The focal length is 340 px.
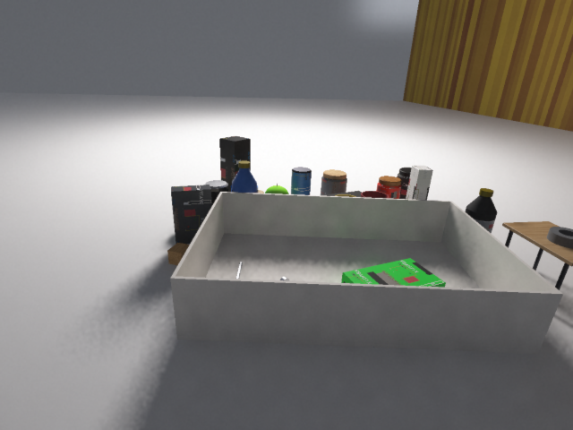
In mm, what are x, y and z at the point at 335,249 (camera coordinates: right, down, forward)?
(124, 87, 874)

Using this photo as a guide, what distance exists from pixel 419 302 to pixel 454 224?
40.7 cm

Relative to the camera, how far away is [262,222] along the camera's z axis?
0.921 metres

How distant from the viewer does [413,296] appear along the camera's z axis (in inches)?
20.97

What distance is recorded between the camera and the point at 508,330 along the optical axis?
1.820ft

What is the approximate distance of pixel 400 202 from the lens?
892 millimetres

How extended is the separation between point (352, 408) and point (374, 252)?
45.5cm

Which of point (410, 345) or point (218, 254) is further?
point (218, 254)

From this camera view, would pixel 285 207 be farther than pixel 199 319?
Yes

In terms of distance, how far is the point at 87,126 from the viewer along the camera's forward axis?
235.9cm

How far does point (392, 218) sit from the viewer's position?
0.909 meters

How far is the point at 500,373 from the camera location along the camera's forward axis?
21.00 inches

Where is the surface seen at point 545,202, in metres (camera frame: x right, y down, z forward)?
(0.953, -0.044, 1.268)

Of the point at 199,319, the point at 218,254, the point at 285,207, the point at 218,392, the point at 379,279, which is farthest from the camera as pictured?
the point at 285,207

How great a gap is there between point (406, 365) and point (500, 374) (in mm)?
142

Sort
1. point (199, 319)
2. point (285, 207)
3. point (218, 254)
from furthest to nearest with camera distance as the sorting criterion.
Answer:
point (285, 207)
point (218, 254)
point (199, 319)

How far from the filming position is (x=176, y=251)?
77.3cm

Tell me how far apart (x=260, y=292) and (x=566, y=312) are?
61.2 cm

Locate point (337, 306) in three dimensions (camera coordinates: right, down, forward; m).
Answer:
(0.081, 0.144, 0.542)

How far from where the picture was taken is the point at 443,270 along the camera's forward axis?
79.8cm

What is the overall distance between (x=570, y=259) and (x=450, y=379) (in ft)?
1.095

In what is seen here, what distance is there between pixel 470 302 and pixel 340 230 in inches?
16.77

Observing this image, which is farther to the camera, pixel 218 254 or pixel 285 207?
pixel 285 207
